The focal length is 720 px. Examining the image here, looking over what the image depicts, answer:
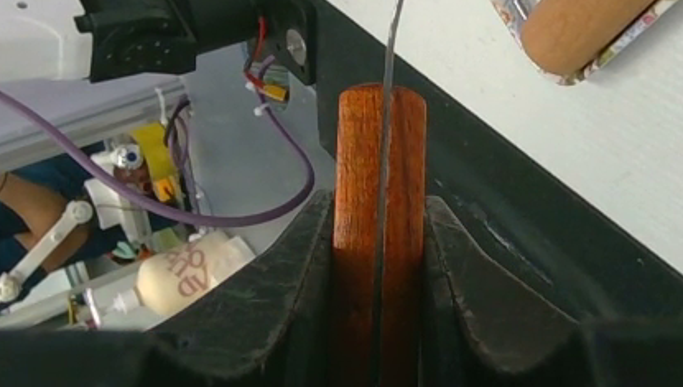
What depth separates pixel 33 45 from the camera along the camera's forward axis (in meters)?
0.489

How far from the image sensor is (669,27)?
255 mm

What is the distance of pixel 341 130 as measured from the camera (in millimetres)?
117

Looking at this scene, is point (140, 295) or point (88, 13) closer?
point (88, 13)

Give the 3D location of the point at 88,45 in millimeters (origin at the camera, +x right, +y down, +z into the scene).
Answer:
(-177, -104, 505)

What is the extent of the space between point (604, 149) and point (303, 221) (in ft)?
0.745

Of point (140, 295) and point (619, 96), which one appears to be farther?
point (140, 295)

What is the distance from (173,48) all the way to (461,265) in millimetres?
484

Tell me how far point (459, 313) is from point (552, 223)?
0.296 meters

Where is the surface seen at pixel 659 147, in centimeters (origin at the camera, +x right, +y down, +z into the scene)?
(13.0, -1.9, 28.3)

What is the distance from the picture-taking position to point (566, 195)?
0.345m

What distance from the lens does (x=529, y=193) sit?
371 mm

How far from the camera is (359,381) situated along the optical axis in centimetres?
10.6

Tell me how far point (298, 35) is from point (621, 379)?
0.524m

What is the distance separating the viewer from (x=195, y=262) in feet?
3.182

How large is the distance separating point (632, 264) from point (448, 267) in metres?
0.254

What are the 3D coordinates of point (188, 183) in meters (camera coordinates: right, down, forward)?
(-0.232, -0.018, 1.121)

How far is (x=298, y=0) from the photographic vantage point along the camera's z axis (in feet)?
1.711

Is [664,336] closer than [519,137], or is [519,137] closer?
[664,336]

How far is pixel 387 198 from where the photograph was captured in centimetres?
11.0

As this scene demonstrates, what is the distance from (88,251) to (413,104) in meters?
1.728

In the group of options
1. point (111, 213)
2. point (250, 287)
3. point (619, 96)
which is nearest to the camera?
point (250, 287)

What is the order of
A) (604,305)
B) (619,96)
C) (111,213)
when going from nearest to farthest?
(619,96), (604,305), (111,213)
